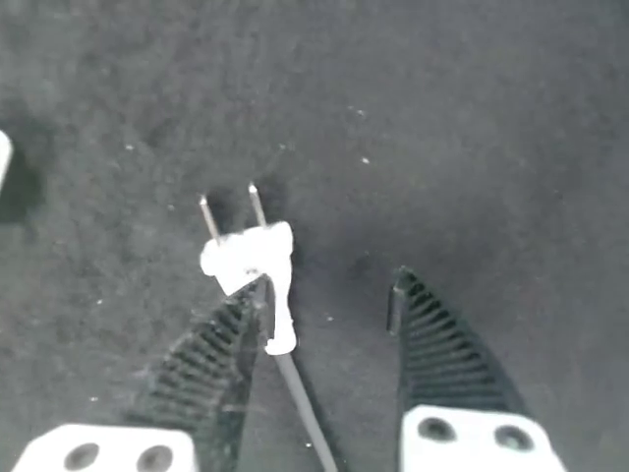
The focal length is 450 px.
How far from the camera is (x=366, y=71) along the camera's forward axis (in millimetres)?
106

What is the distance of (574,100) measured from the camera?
0.364ft

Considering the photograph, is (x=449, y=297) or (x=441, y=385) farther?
(x=449, y=297)

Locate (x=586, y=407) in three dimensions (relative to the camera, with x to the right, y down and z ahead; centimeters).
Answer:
(9.1, 5.9, 14.7)

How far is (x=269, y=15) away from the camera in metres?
0.101

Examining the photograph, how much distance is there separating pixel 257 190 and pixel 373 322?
52 millimetres

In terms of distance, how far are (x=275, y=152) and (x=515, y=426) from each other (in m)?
0.078

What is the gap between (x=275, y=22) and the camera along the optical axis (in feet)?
0.334

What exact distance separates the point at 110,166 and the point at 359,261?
6.9 cm

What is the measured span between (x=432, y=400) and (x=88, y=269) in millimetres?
94

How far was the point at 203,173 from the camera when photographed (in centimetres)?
11.4

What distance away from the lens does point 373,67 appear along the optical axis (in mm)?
106

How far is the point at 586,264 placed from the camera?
0.128 m

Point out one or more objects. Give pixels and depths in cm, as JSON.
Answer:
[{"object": "plug", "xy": [246, 259], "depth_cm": 12.0}]

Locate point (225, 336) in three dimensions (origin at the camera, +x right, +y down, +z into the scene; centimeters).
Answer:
(-2.0, 2.5, 10.4)

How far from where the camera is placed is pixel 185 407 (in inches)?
3.38

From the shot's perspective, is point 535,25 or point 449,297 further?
point 449,297

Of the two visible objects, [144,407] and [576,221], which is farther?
[576,221]
